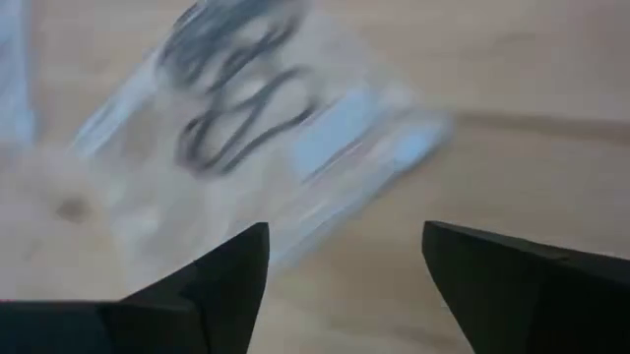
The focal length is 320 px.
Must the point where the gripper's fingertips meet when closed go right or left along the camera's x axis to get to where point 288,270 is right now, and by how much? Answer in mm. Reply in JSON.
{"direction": "left", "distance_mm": 22}

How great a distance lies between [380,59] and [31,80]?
269 millimetres

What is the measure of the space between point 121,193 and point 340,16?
6.13 inches

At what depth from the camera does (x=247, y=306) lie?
8.5 cm

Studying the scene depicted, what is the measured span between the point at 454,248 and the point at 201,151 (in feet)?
0.432

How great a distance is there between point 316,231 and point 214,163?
0.066 m

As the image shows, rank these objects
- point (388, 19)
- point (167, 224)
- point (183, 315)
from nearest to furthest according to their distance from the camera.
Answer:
point (183, 315)
point (388, 19)
point (167, 224)

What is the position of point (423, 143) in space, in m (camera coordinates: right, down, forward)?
(0.042, -0.014, 0.125)

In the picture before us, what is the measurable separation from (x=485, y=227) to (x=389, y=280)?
0.040 m

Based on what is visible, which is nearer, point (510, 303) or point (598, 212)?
point (510, 303)

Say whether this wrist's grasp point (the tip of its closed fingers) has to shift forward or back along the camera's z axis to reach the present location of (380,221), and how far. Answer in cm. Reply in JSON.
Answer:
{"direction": "forward", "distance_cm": 1.8}

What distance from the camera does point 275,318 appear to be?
0.137 meters

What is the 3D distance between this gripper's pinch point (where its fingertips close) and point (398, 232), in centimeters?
2.6

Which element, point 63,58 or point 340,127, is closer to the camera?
point 340,127

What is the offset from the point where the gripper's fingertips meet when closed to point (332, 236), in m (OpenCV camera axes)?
(-0.004, 0.006, 0.024)

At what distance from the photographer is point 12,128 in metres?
0.242

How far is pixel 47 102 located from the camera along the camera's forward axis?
0.230 m

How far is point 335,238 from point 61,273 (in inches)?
7.08

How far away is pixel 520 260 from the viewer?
0.071 meters

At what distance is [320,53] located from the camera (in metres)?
0.150

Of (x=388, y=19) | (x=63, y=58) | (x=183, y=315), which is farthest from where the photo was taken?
(x=63, y=58)

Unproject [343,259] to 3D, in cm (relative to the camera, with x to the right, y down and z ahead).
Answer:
(1.1, 3.3, 13.0)

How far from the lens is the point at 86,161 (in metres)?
0.202

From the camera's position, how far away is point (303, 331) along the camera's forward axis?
13.1cm

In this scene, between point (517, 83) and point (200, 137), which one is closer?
point (517, 83)

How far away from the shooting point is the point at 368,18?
143 mm

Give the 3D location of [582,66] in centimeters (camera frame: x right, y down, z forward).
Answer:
(9.2, -3.9, 10.9)
